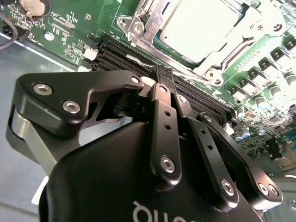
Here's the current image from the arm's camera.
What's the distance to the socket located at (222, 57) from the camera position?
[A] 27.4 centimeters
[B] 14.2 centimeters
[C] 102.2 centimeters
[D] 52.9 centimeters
B

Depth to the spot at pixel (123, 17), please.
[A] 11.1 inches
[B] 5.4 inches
B

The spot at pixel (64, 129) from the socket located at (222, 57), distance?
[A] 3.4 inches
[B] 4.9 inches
B

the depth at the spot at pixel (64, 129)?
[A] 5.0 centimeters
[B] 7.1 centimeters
B

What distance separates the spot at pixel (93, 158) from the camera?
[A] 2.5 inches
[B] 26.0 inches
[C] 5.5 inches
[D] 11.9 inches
A

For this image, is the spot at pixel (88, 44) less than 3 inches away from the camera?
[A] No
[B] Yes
A

